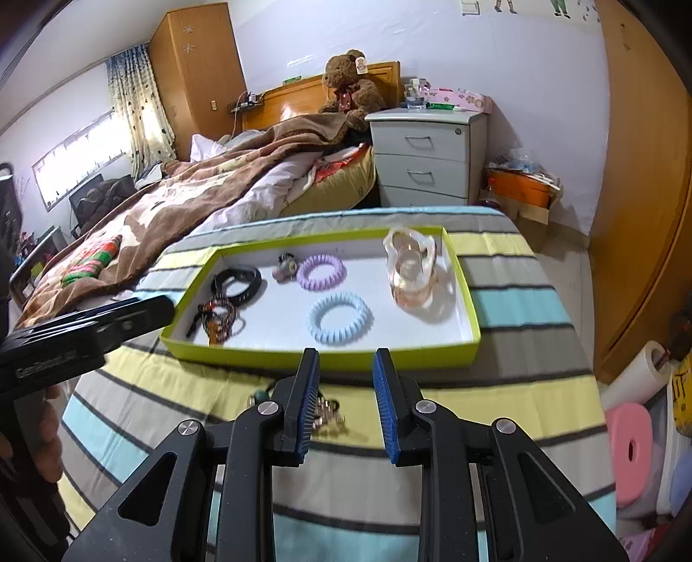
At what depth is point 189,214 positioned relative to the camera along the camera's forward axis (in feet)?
2.209

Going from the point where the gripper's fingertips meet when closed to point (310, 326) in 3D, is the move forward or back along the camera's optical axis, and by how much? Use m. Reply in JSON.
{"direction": "forward", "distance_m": 0.102}

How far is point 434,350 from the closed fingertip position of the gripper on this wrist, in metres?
0.070

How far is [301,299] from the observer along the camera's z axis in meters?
0.263

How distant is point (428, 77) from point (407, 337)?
1.381m

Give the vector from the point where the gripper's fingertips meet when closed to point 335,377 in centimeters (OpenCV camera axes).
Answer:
(-0.8, 2.9, 6.7)

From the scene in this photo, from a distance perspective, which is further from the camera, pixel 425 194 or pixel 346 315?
pixel 425 194

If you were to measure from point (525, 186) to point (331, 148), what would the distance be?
2.724 ft

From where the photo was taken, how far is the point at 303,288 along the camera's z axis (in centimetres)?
27.5

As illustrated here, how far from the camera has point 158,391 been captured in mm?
203

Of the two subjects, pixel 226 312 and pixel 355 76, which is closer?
pixel 226 312

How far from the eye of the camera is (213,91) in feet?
4.982

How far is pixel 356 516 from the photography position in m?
0.118

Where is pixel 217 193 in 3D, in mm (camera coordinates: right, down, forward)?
(-463, -357, 851)

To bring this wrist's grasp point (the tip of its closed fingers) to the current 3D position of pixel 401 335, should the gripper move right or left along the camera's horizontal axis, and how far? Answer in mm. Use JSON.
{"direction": "right", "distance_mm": 46}

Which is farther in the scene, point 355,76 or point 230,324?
point 355,76

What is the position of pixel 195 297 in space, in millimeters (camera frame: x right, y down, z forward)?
(-170, 8, 271)

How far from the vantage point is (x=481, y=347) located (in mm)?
190

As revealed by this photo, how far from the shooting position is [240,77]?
1609 millimetres

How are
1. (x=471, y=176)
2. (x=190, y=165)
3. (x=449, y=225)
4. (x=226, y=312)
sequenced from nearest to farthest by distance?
(x=226, y=312), (x=449, y=225), (x=471, y=176), (x=190, y=165)

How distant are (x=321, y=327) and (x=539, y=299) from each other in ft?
0.698

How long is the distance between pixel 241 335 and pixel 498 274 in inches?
10.55

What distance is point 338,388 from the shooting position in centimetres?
18.9

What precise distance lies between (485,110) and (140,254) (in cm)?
136.3

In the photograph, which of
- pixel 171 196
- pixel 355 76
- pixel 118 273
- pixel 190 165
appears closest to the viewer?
pixel 118 273

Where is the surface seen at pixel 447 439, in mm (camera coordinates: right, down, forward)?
(28, 41, 61)

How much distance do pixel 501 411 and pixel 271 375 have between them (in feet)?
0.586
